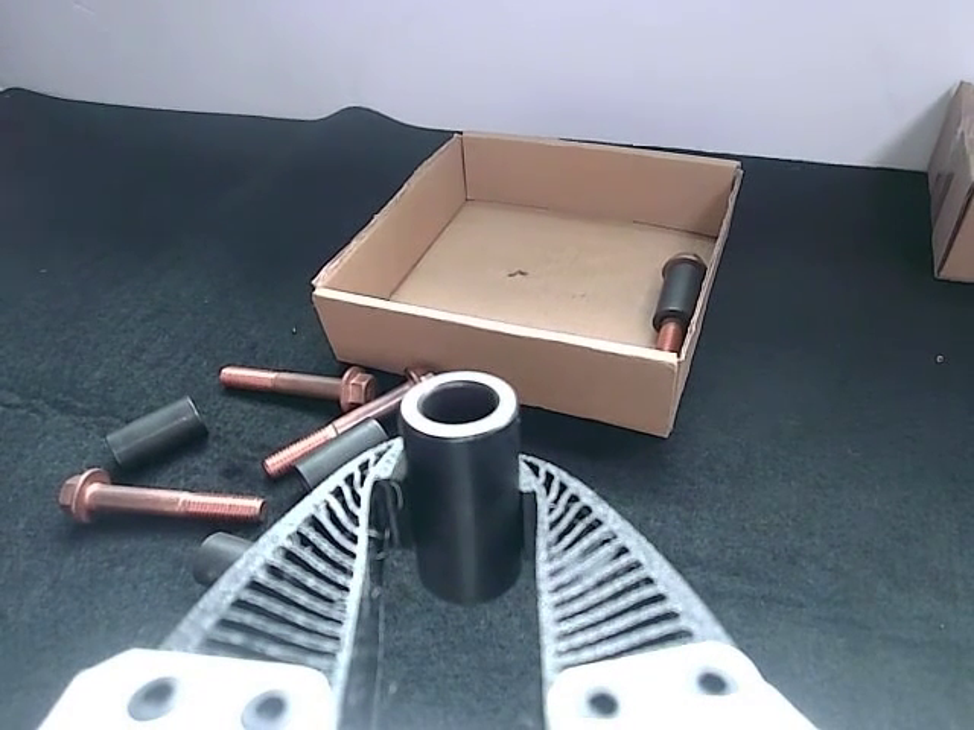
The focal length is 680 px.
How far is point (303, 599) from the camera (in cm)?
9.0
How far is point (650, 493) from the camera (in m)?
0.257
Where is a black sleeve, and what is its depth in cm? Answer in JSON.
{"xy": [460, 519], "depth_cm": 11.6}
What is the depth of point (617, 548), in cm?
10.2
